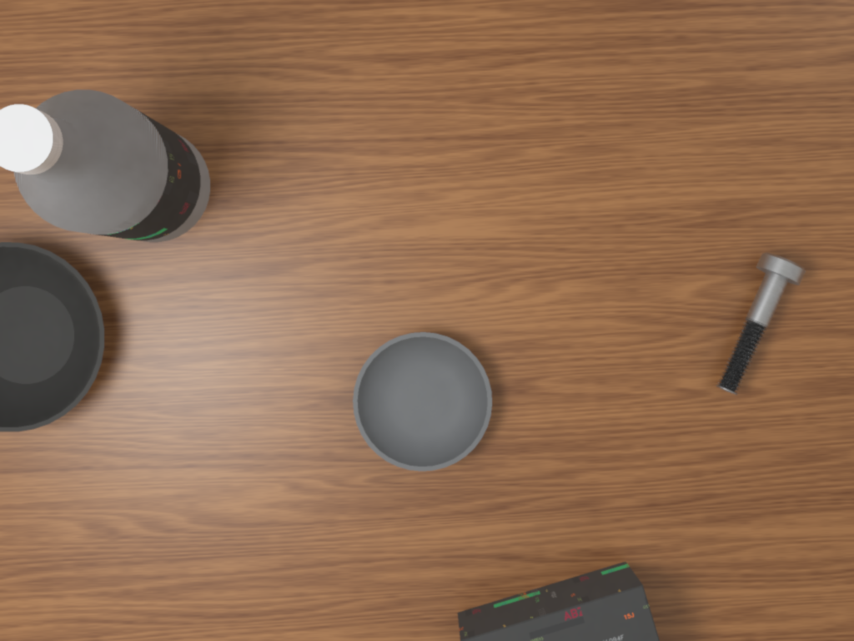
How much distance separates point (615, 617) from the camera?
2.760 ft

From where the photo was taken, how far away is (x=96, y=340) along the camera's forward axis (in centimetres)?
88.6

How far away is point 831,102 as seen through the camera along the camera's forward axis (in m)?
0.905

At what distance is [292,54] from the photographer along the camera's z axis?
0.904 m

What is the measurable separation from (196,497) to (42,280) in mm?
178

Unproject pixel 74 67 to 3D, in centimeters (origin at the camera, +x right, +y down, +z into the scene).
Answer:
(-23.6, -16.9, 90.3)

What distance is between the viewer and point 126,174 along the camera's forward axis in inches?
27.51

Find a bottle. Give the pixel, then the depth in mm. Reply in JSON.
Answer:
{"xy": [103, 168], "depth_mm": 681}

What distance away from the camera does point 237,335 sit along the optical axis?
2.982ft

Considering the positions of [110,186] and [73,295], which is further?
[73,295]

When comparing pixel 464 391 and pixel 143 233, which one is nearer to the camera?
pixel 143 233

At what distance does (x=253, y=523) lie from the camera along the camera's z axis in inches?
35.93

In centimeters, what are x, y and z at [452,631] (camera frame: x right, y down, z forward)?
(1.7, 21.1, 91.5)

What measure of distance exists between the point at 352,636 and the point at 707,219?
0.369 meters

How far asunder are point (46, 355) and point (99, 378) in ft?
0.126

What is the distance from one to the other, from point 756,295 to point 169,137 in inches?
15.48

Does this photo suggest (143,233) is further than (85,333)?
No

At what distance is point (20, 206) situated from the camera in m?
0.906
